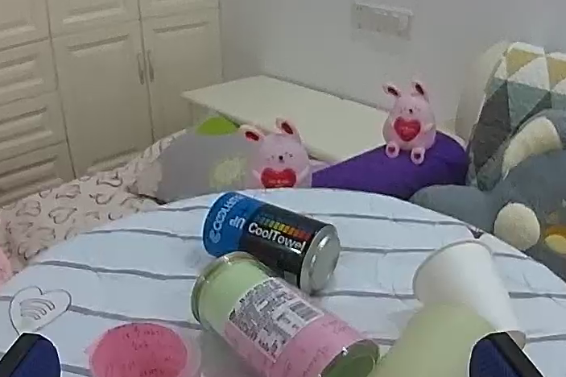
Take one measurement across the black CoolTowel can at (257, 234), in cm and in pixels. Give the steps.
Physical size: about 12.1 cm
Endpoints: (208, 215), (335, 265)
Size in the image = sqrt((335 - 208)^2 + (265 - 215)^2) = 136 px
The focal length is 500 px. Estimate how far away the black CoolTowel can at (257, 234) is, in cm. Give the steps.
Distance = focal length * physical size / size in the image = 500 * 12.1 / 136 = 44.5 cm
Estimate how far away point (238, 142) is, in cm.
138.5
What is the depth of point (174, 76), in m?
2.150
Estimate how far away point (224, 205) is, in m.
0.447
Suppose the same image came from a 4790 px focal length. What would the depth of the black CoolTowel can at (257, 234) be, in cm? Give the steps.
Distance = focal length * physical size / size in the image = 4790 * 12.1 / 136 = 426.2 cm
